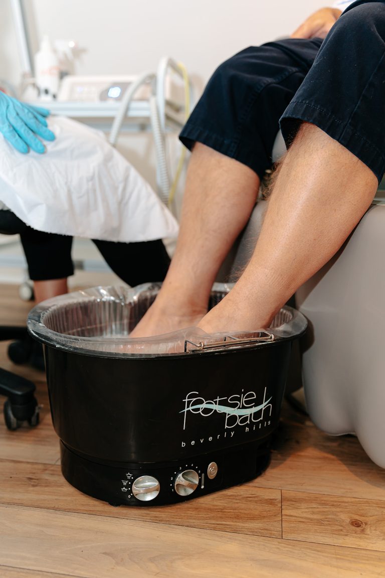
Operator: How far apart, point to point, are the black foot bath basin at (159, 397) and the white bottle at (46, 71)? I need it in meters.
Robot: 1.362
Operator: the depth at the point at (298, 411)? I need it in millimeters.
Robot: 1346
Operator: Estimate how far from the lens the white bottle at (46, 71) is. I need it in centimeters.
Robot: 204.4
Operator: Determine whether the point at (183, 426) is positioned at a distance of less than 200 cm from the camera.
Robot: Yep
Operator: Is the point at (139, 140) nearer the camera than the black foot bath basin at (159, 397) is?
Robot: Nope
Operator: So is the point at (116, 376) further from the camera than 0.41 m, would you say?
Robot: Yep
